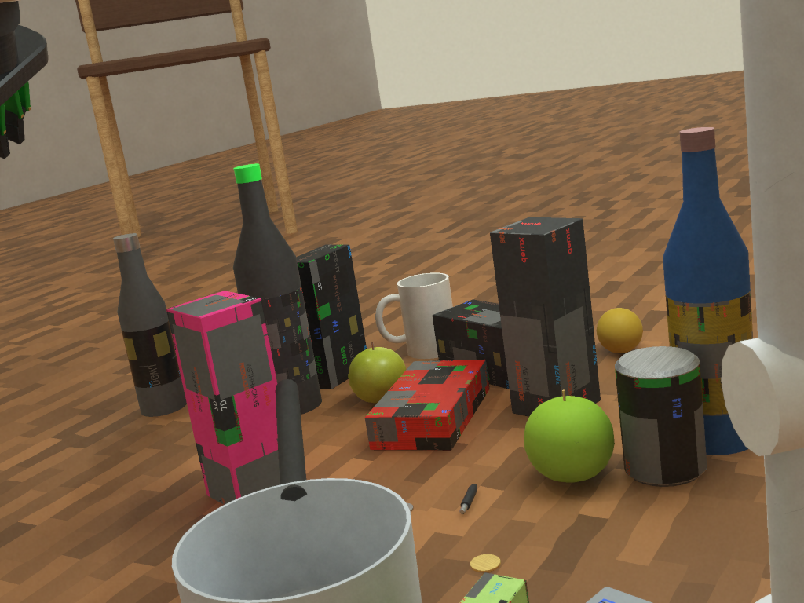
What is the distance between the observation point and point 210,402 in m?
0.92

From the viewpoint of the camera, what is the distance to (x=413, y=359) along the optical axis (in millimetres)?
1311

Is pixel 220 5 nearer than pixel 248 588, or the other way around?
pixel 248 588

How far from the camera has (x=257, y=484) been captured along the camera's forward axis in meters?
0.94

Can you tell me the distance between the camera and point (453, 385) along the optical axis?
1.08 metres

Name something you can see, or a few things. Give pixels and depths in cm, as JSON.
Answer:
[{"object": "coin", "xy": [485, 563], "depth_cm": 78.6}, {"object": "bottle", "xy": [707, 283], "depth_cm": 86.8}]

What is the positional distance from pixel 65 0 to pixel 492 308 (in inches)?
133.45

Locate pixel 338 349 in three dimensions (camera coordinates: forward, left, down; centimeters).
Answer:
(125.2, 8.2, 6.2)

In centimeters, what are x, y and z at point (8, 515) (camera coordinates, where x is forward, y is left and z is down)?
(101.6, 41.3, 22.4)

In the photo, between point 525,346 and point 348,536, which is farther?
point 525,346

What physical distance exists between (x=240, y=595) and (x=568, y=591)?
25.4 cm

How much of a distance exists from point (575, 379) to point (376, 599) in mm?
467

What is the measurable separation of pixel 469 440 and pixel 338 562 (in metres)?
0.28

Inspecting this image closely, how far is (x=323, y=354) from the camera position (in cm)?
123.1

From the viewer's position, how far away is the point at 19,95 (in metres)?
1.13

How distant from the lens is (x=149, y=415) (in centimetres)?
124.4

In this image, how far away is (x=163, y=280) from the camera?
2.04 meters

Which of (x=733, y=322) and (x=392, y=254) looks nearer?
(x=733, y=322)
